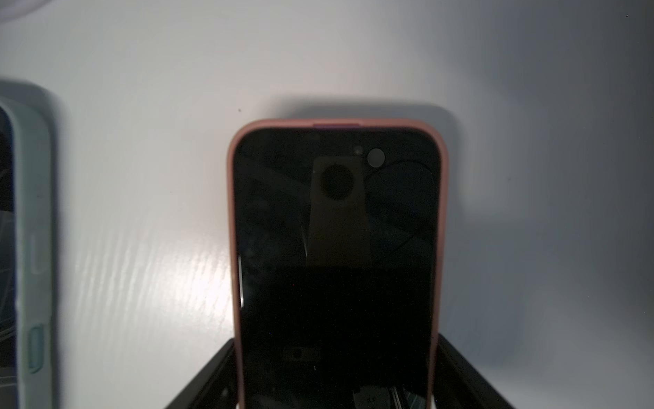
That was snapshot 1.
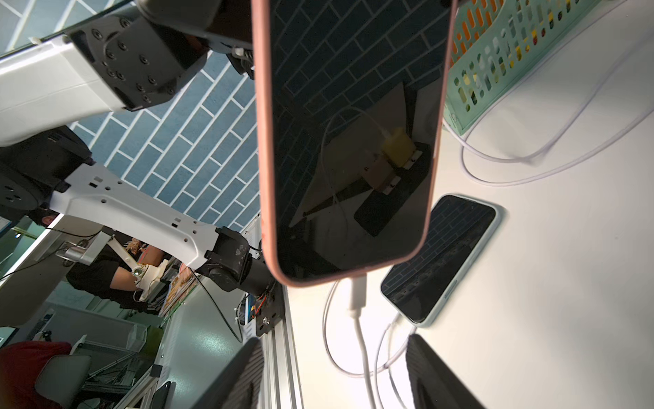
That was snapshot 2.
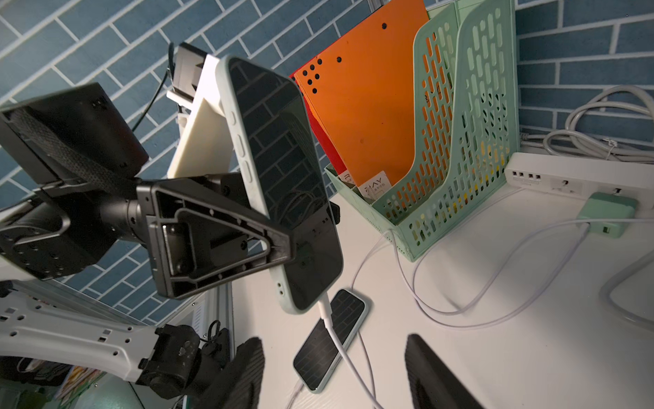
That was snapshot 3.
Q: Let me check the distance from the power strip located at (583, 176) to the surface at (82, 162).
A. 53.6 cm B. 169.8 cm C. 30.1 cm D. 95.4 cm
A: A. 53.6 cm
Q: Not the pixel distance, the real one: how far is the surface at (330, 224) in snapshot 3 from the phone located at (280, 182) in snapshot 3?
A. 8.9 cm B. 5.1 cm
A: B. 5.1 cm
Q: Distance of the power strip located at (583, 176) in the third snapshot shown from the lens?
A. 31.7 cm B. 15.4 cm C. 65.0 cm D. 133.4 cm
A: A. 31.7 cm
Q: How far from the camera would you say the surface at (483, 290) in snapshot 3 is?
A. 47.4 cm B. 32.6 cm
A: B. 32.6 cm
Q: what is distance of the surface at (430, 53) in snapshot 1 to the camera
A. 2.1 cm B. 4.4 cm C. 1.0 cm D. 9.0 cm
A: D. 9.0 cm
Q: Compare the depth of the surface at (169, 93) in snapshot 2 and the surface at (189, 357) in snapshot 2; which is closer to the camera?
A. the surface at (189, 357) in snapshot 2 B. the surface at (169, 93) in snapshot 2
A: B. the surface at (169, 93) in snapshot 2
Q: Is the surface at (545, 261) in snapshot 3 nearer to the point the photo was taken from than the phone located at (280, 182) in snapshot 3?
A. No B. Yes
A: A. No
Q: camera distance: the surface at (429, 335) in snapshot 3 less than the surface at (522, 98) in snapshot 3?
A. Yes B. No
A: A. Yes
